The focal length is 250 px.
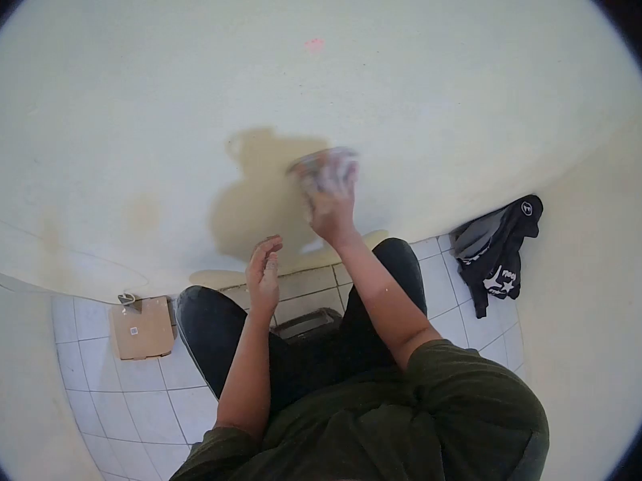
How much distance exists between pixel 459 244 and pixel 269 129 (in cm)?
112.8

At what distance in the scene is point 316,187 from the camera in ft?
1.26

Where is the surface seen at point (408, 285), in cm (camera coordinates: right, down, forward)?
(22.5, 11.3, 59.4)

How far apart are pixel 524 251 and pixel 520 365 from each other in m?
0.79

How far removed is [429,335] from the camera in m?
0.39

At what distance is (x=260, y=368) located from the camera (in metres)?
0.38

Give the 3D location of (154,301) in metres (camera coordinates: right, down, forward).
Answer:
(-0.690, 0.252, 0.836)

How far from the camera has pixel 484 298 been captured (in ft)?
3.52

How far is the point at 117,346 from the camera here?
28.58 inches

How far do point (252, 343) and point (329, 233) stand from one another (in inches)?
9.27

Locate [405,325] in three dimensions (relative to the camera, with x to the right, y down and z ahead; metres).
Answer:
(0.146, 0.144, 0.389)

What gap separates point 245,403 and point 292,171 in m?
0.40

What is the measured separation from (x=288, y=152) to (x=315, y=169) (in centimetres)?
6.1

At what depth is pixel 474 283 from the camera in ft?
3.54

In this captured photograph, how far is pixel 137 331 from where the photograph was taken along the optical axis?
77.4 centimetres

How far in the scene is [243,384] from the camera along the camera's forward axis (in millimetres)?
362

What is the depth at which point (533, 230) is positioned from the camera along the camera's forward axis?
0.87m
